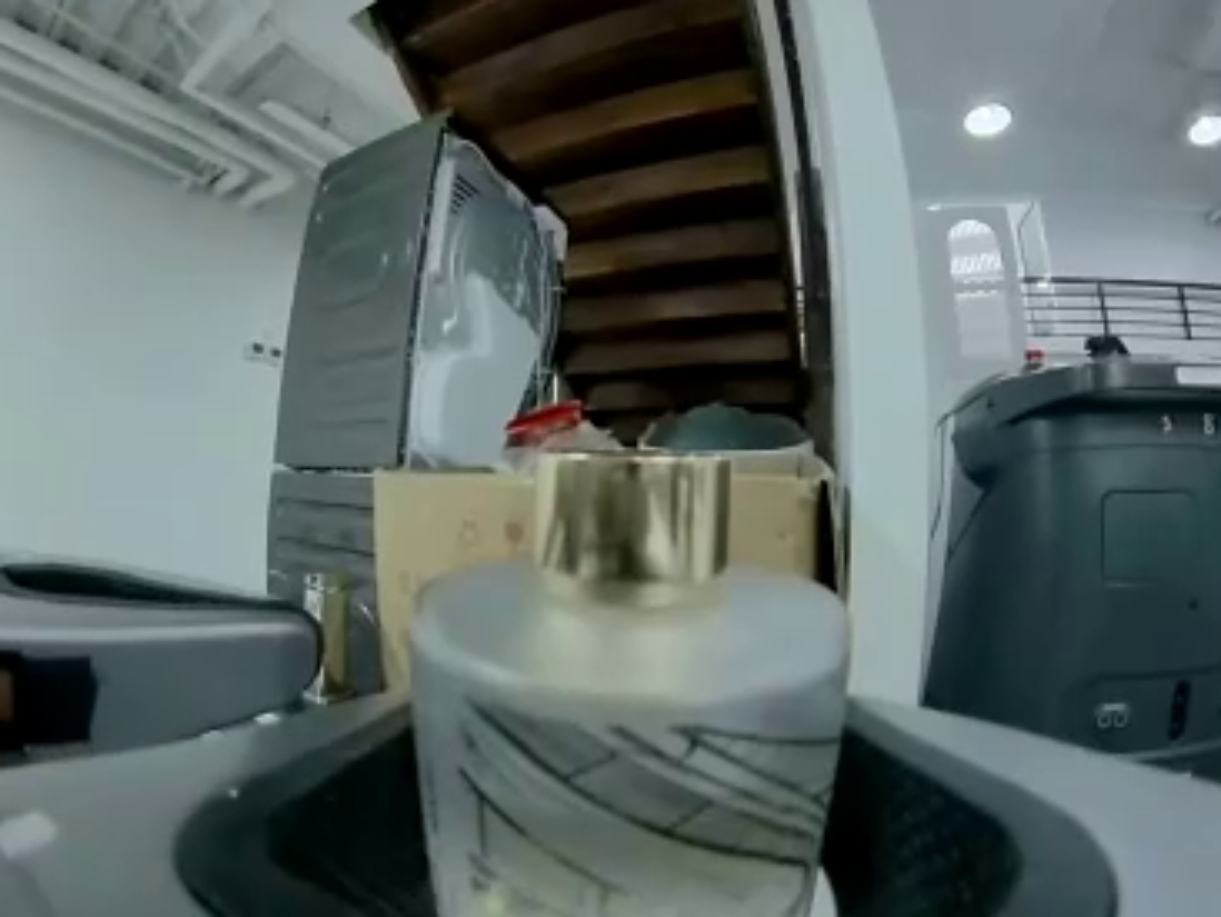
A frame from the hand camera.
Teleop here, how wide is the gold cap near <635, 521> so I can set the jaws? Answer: Approximately 18 mm.
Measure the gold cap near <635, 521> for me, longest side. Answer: Approximately 27 mm.
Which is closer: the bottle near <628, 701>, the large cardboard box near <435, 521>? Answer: The bottle.
